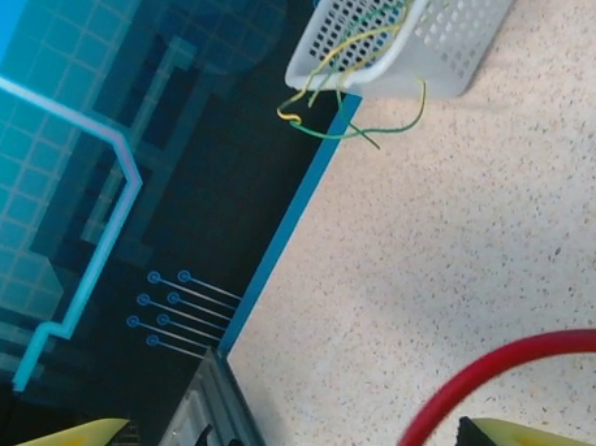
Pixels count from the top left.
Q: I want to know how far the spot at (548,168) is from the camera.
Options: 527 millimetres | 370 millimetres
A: 370 millimetres
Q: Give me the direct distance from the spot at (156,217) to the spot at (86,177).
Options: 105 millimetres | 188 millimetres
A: 105 millimetres
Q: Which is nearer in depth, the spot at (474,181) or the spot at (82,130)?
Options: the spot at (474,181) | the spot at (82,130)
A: the spot at (474,181)
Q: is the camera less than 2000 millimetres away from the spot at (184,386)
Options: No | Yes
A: Yes
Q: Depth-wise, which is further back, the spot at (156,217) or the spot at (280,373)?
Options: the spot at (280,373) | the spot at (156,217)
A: the spot at (156,217)
